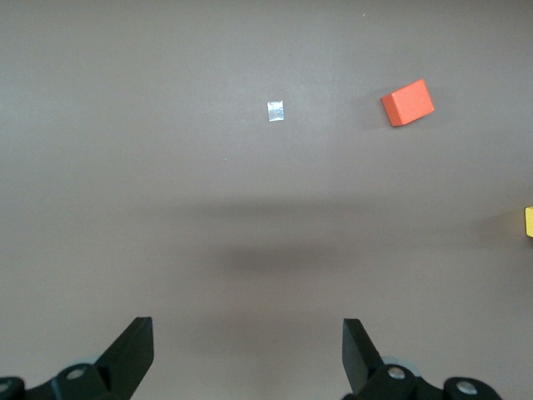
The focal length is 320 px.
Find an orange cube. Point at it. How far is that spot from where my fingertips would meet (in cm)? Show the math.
Where the fingertips would meet: at (248, 325), depth ~ 16.4 cm
Orange cube: at (408, 103), depth ~ 46.3 cm
Ahead = object depth - fingertip depth = 46.3 - 16.4 = 29.9 cm
Right of the fingertips ~ 21.1 cm
Down from the fingertips ~ -20.6 cm
Distance = sqrt(ahead**2 + right**2 + down**2) = sqrt(29.9**2 + 21.1**2 + (-20.6)**2) = 42.0 cm
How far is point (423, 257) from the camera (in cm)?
55.3
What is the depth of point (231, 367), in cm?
60.3
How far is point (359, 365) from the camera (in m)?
0.120
